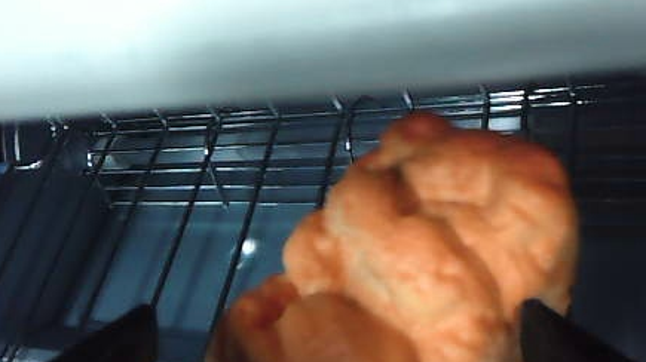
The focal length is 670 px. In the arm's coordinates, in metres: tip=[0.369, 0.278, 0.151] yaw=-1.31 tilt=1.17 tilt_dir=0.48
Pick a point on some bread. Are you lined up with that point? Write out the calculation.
Bread: pixel (429, 285)
Spot straight below the gripper: (342, 324)
Gap right in the picture ≈ 0.019 m
Gap up in the picture ≈ -0.002 m
Picture right, in the arm's axes = (cos(yaw), sin(yaw)) = (cos(-1.31), sin(-1.31)) = (0.258, -0.966)
Picture up, in the arm's axes = (-sin(yaw), cos(yaw)) = (0.966, 0.258)
Move = gap right × picture right + gap up × picture up = 0.019 × (0.258, -0.966) + (-0.002) × (0.966, 0.258) = (0.003, -0.019) m
Goal = tip + move = (0.369, 0.278) + (0.003, -0.019) = (0.372, 0.259) m
Length of the move = √(0.003² + (-0.019)²) = 0.019 m
Lined up (within 0.02 m)? 0.019 < 0.02, so yes
